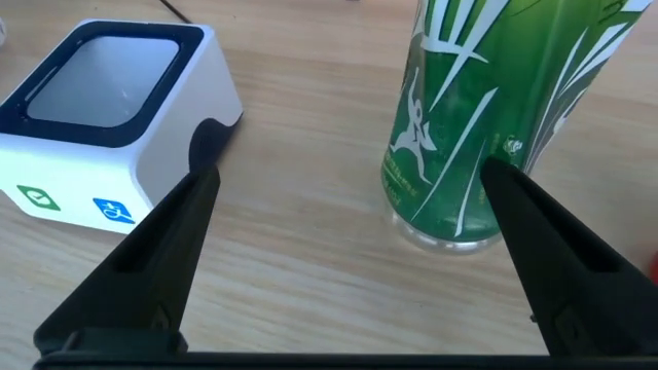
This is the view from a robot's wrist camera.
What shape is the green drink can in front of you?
A cylinder
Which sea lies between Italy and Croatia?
The Adriatic Sea lies between Italy and Croatia.
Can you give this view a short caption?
Green can and white device on a table
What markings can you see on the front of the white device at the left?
It has a small green logo and a small blue logo on its front.
Please determine whether the spot at pixel (220, 239) is closer to the camera than the spot at pixel (596, 115).
yes
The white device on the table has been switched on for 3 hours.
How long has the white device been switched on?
The white device has been switched on for 3 hours.
Is the camera more than 9.7 cm away from the spot at pixel (73, 252)?
yes
Give me the range from the camera to the white scanner at (103, 113).
20.4 cm
